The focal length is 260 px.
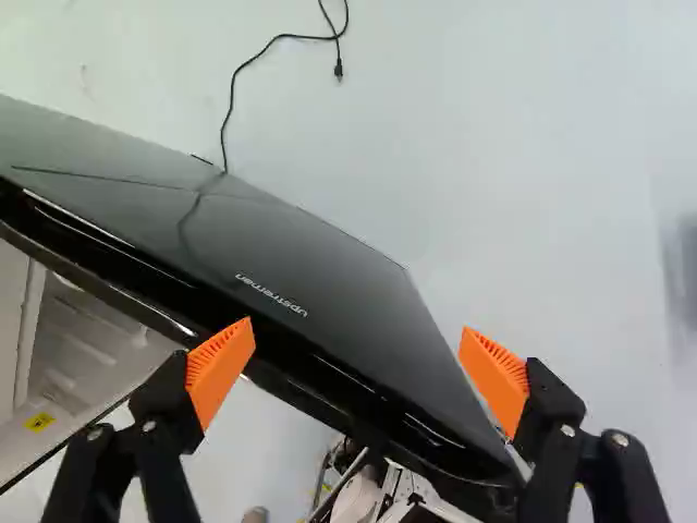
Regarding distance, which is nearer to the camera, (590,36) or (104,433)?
(104,433)

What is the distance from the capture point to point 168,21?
0.880 metres

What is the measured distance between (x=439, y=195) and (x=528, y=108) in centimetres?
40.0

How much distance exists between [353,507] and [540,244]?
103.3 centimetres

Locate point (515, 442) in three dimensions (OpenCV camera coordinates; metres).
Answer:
(0.072, 0.076, 0.118)

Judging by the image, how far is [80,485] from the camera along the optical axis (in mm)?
80

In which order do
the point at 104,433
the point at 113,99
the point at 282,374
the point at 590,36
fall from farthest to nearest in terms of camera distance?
the point at 113,99 > the point at 590,36 > the point at 282,374 > the point at 104,433

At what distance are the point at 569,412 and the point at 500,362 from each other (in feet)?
0.113

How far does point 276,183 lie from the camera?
38.34 inches

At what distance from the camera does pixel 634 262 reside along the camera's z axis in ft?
3.126

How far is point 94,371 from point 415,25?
1292 millimetres

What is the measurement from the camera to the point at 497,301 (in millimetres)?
1009

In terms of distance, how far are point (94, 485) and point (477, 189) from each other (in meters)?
1.060

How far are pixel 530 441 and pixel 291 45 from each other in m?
1.178

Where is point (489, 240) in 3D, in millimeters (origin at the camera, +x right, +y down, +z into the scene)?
(486, -130, 964)

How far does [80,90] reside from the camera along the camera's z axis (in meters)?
0.957

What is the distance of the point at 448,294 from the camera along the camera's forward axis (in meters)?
1.011

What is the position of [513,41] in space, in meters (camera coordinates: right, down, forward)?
(0.503, -0.758, 0.819)

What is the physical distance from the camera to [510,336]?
3.390 feet

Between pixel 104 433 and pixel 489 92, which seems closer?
pixel 104 433

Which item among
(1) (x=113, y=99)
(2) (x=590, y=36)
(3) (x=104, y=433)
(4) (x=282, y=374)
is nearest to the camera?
(3) (x=104, y=433)

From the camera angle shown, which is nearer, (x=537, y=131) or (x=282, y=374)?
(x=282, y=374)

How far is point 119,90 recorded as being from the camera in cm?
94.5
